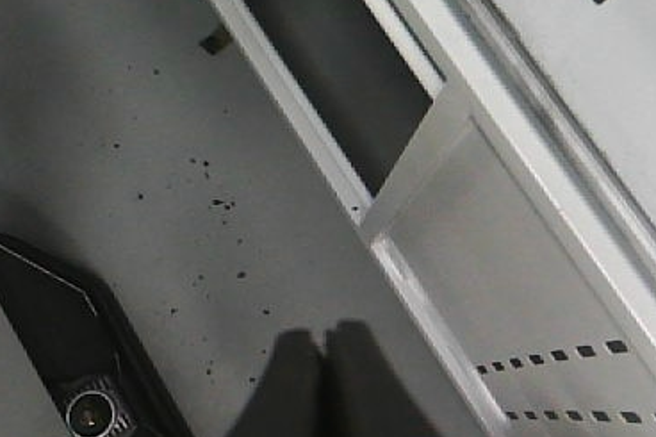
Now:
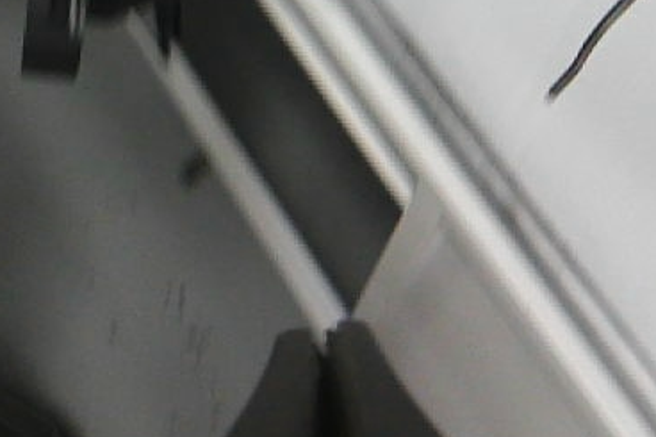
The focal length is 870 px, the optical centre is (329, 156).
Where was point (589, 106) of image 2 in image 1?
[638, 14]
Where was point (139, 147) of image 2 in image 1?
[158, 11]
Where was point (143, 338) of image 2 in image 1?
[169, 203]
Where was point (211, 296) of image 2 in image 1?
[235, 163]
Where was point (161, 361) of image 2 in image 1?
[188, 226]
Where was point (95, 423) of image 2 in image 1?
[126, 285]
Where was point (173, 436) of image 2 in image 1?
[202, 296]
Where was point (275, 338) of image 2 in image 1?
[299, 203]
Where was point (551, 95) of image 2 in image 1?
out of view
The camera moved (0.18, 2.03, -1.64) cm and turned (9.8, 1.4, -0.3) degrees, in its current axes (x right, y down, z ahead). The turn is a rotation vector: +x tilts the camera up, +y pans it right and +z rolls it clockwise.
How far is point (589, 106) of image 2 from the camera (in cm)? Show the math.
In image 1: (638, 14)
Lens distortion: small
With the camera's turn undone = (638, 14) rotated by (-9.8, -1.4, 0.3) degrees = (611, 166)
Parallax in y = 166 - 106 = 60 px
Pixels from centre = 166 - 156 = 10 px
Depth = (focal length * move down - pixels from centre * move ahead) / parallax = (870 * 2.03 - 10 * (-1.64)) / 60 = (1766.1 - (-16.4)) / 60 = 1782.5 / 60 = 29.7 cm
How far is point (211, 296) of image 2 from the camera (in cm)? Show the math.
In image 1: (235, 163)
Lens distortion: small
With the camera's turn undone = (235, 163) rotated by (-9.8, -1.4, 0.3) degrees = (211, 313)
Parallax in y = 313 - 296 = 17 px
Pixels from centre = 313 - 156 = 157 px
Depth = (focal length * move down - pixels from centre * move ahead) / parallax = (870 * 2.03 - 157 * (-1.64)) / 17 = (1766.1 - (-257.48)) / 17 = 2023.58 / 17 = 119.0 cm
